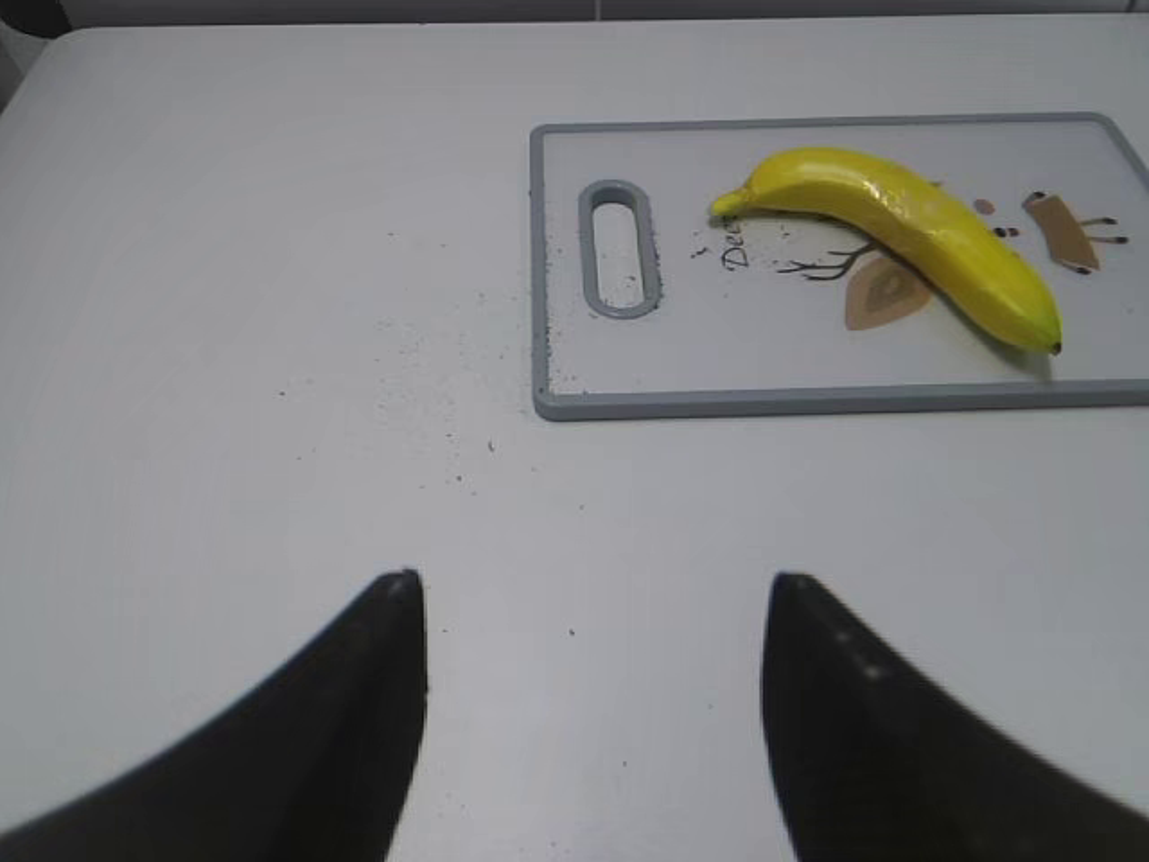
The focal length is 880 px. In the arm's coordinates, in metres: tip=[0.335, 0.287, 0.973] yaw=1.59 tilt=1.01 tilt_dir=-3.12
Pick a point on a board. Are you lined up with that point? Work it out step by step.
Board: at (808, 404)
Spot straight below the gripper: below the picture
Error right in the picture ≈ 0.103 m
Error up in the picture ≈ 0.204 m
Picture right, in the arm's axes = (cos(yaw), sin(yaw)) = (cos(1.59), sin(1.59)) = (-0.019, 1.000)
Picture up, in the arm's axes = (-sin(yaw), cos(yaw)) = (-1.000, -0.019)
Move = error right · picture right + error up · picture up = 0.103 · (-0.019, 1.000) + 0.204 · (-1.000, -0.019) = (-0.206, 0.099) m
New position = tip + move = (0.335, 0.287) + (-0.206, 0.099) = (0.129, 0.386) m
Length of the move = √((-0.206)² + 0.099²) = 0.229 m
Lined up (within 0.02 m)? 0.229 ≥ 0.02, so no
